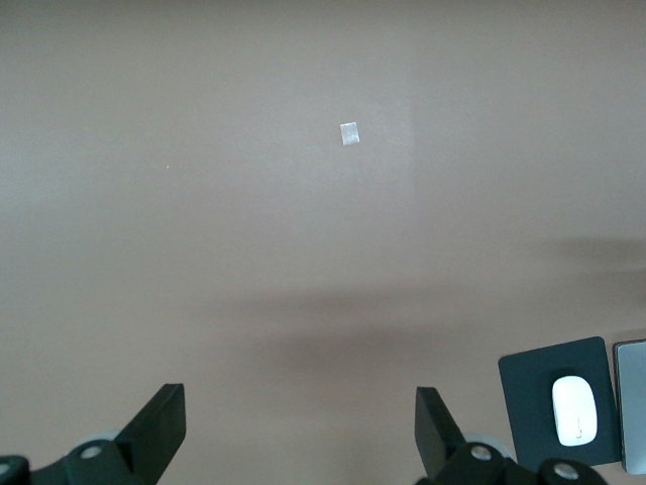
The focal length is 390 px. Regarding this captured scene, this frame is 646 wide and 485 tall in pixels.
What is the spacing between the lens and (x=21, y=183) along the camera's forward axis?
1.976 feet

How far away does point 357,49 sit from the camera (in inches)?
22.04

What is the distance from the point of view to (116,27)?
0.571m

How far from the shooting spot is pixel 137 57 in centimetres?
57.4

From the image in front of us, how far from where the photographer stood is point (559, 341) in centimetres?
59.3

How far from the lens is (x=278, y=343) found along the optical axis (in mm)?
612

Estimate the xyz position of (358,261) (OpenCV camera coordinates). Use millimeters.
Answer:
(49, 21, 593)

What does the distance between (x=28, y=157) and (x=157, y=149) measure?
8.06 inches

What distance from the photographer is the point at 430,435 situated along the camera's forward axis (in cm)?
12.6

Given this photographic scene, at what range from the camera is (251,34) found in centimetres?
56.4

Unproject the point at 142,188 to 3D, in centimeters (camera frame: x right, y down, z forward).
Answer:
(-28.0, -9.0, 59.5)

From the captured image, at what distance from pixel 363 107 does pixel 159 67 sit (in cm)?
30.7

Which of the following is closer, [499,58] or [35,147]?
[499,58]

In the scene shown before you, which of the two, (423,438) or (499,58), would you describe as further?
(499,58)

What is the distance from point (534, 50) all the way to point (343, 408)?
603 millimetres

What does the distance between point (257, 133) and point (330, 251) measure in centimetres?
20.5

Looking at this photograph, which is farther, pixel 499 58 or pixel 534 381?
pixel 534 381
